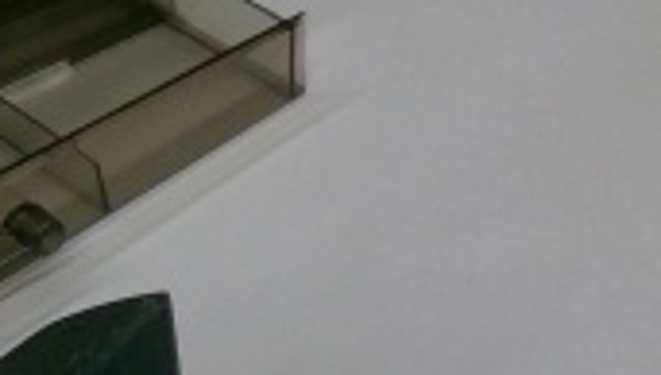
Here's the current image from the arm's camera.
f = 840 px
Question: Distance of point (280, 195) from the lens (cm)? Number only.
Answer: 26

Question: Please identify which of point (635, 156) and point (461, 369) is nearest the camera.
Answer: point (461, 369)

Question: distance from camera to point (36, 56) (cm)? Number only.
Answer: 29

Question: Kindly provide the distance between point (195, 257) and point (245, 114). In cm, please. Number only.
Answer: 6

